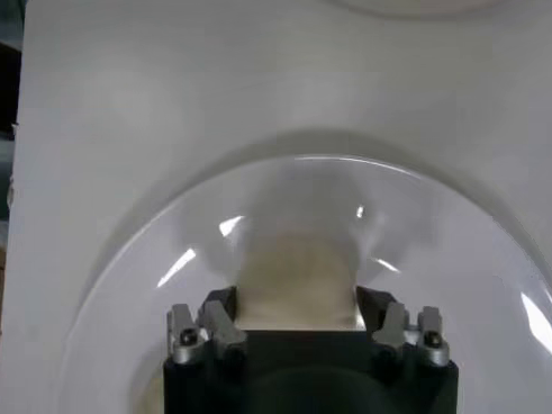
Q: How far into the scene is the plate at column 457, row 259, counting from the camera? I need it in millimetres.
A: 234 millimetres.
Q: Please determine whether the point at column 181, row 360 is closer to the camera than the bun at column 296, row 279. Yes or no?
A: Yes.
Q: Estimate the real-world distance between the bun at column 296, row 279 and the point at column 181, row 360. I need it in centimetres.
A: 11.0 centimetres.
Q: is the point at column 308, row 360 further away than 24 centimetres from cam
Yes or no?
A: No.
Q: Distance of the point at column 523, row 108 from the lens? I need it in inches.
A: 9.9 inches.
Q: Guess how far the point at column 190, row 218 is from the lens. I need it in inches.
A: 9.1 inches.
